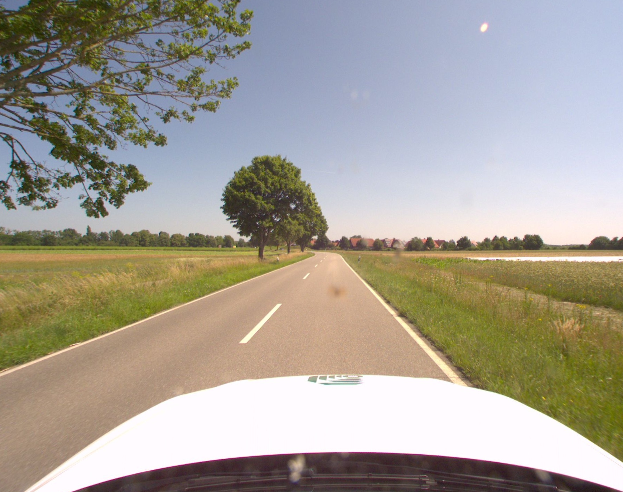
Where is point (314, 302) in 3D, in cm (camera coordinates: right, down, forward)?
(10, 159, 956)

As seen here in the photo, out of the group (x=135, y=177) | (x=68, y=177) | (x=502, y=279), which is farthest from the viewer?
(x=502, y=279)

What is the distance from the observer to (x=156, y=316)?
8.29m

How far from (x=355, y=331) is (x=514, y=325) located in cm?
300

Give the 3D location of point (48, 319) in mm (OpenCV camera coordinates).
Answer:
(-5713, 1589, 7719)

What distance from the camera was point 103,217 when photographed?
11517mm

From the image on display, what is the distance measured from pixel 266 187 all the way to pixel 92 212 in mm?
24659

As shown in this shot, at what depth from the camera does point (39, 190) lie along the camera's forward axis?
34.5 ft

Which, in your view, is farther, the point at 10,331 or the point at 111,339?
the point at 10,331

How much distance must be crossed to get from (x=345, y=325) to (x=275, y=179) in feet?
93.3

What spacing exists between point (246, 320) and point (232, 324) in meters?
0.55

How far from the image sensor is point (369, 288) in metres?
12.9

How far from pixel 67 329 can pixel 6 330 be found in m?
1.41

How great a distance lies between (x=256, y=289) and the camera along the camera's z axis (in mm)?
13222

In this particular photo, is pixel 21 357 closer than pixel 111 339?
Yes

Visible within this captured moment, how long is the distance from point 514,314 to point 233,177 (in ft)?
113

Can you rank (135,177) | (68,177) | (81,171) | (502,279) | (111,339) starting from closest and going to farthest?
(111,339) → (81,171) → (135,177) → (68,177) → (502,279)

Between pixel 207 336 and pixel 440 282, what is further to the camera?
pixel 440 282

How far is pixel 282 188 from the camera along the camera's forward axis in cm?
3391

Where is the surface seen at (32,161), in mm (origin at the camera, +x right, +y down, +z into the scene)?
(-8207, -2464, 10487)

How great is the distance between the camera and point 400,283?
13072mm

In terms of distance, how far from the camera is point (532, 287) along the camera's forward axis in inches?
532

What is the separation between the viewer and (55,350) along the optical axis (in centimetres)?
573
